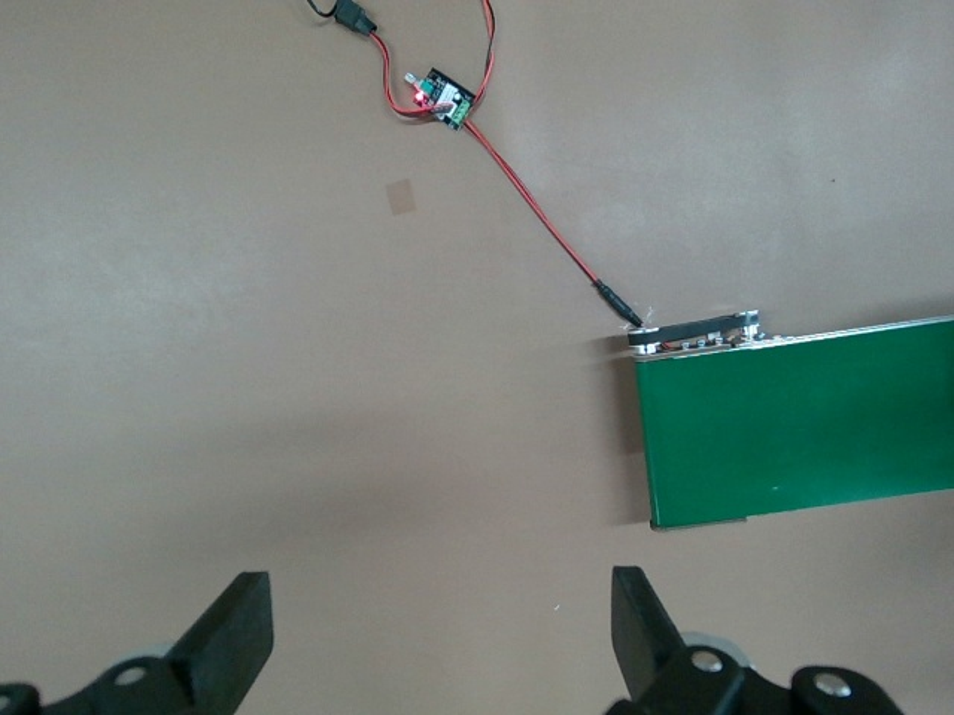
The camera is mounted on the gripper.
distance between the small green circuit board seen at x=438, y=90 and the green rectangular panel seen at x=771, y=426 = 41.7 centimetres
